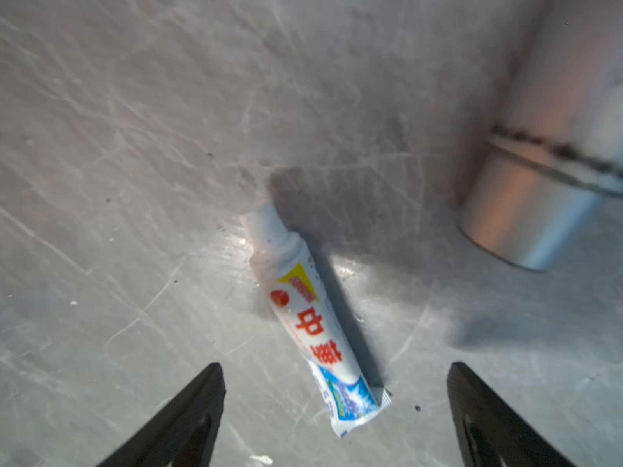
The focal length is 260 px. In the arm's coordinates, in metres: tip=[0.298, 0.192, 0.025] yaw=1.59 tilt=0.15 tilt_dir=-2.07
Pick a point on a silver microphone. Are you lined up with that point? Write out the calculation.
Silver microphone: at (556, 162)
Spot straight below the gripper: (337, 372)
Error right in the picture ≈ 0.045 m
Error up in the picture ≈ 0.074 m
Picture right, in the arm's axes = (cos(yaw), sin(yaw)) = (cos(1.59), sin(1.59)) = (-0.019, 1.000)
Picture up, in the arm's axes = (-sin(yaw), cos(yaw)) = (-1.000, -0.019)
Move = error right × picture right + error up × picture up = 0.045 × (-0.019, 1.000) + 0.074 × (-1.000, -0.019) = (-0.075, 0.044) m
New position = tip + move = (0.298, 0.192) + (-0.075, 0.044) = (0.223, 0.236) m
Distance to move = √((-0.075)² + 0.044²) = 0.087 m
Lined up (within 0.02 m)? 0.087 ≥ 0.02, so no
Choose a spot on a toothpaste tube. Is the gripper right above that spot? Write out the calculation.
Toothpaste tube: at (314, 319)
Spot straight below the gripper: (337, 372)
Error right in the picture ≈ -0.008 m
Error up in the picture ≈ 0.023 m
Picture right, in the arm's axes = (cos(yaw), sin(yaw)) = (cos(1.59), sin(1.59)) = (-0.019, 1.000)
Picture up, in the arm's axes = (-sin(yaw), cos(yaw)) = (-1.000, -0.019)
Move = error right × picture right + error up × picture up = -0.008 × (-0.019, 1.000) + 0.023 × (-1.000, -0.019) = (-0.023, -0.008) m
New position = tip + move = (0.298, 0.192) + (-0.023, -0.008) = (0.275, 0.184) m
Distance to move = √((-0.023)² + (-0.008)²) = 0.024 m
Lined up (within 0.02 m)? 0.024 ≥ 0.02, so no
